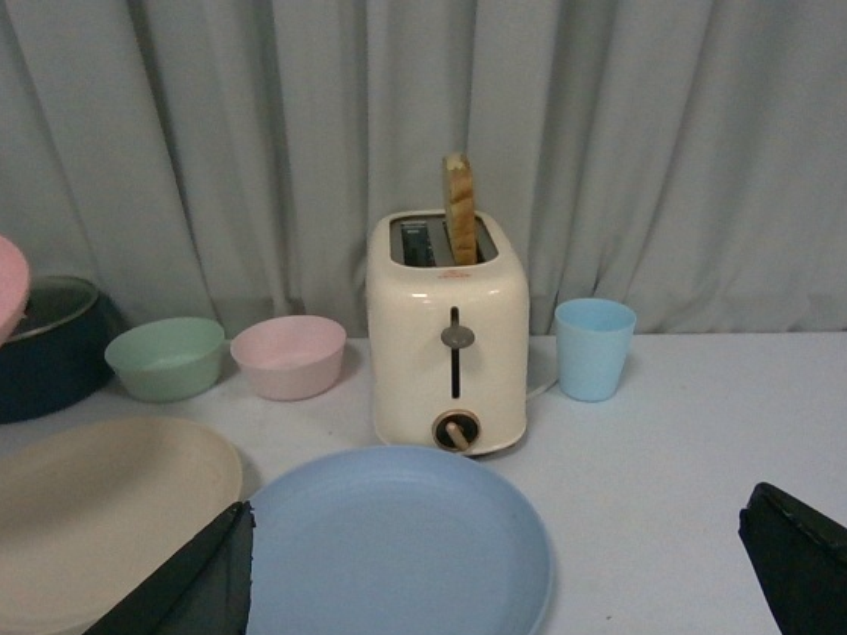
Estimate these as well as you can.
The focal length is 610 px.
Question: In a selfie-style mirrored version of this photo, is the dark pot at x=49, y=364 on the right side?
Answer: yes

Question: Interpolating halfway from the light blue cup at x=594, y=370 toward the cream toaster, is the new point to the left or right of where you started?
Answer: left

Question: To crop this photo so the cream toaster is cut out but the light blue cup stays in, which side should be trimmed: right or left?
Answer: left

